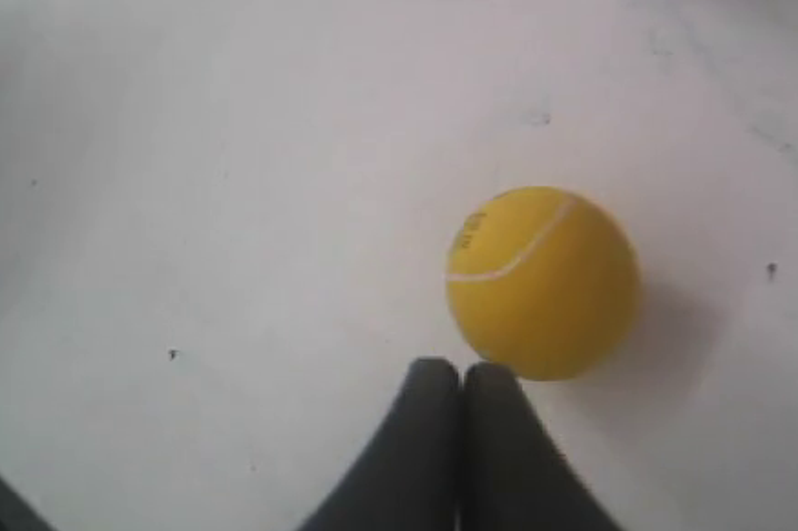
To be level with the yellow tennis ball, the gripper must still advance 12 cm.
